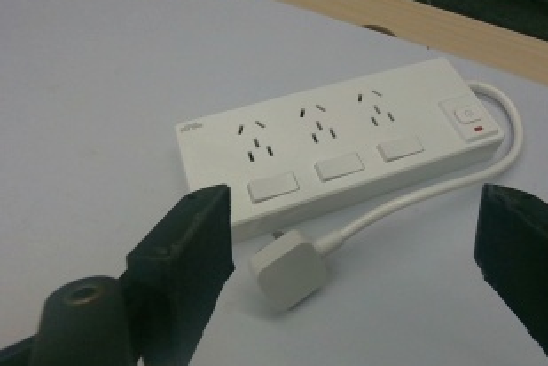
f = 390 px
Which has the shorter real-world length, the power strip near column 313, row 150 or the plug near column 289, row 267?
A) the plug
B) the power strip
=> A
Camera directions only: what left/right, up/down and forward/back move takes the power strip near column 313, row 150 to the plug near column 289, row 267?
A) left 1.2 cm, up 6.6 cm, back 4.7 cm
B) left 1.2 cm, down 6.6 cm, back 4.7 cm
=> B
